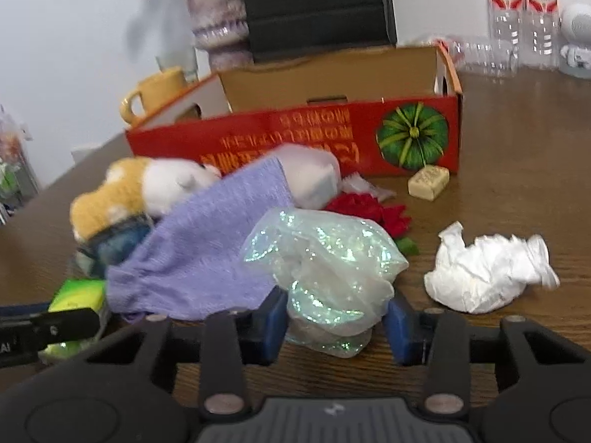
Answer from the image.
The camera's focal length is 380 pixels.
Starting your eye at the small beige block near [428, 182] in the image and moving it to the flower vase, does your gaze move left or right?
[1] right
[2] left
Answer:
2
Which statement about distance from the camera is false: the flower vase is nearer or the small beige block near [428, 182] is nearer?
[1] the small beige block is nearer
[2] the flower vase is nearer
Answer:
2
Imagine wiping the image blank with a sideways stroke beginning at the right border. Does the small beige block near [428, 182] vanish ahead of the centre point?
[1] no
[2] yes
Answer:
2
